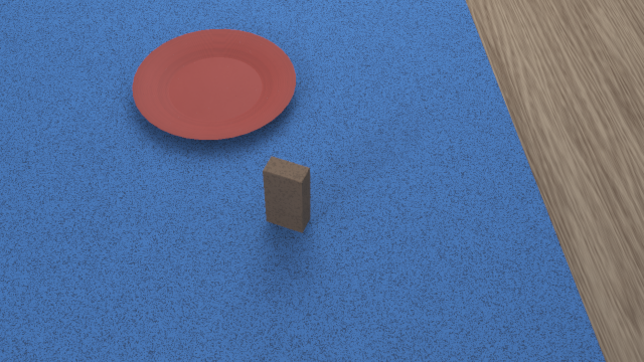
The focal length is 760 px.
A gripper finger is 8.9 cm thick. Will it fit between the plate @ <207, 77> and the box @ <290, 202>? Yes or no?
yes
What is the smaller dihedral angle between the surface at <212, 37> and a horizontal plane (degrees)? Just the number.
17
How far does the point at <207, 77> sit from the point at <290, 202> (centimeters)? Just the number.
33.1
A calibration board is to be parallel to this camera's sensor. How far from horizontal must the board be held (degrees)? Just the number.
40
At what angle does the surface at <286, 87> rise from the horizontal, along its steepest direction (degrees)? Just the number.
17
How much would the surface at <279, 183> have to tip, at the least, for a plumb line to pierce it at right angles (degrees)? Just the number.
90
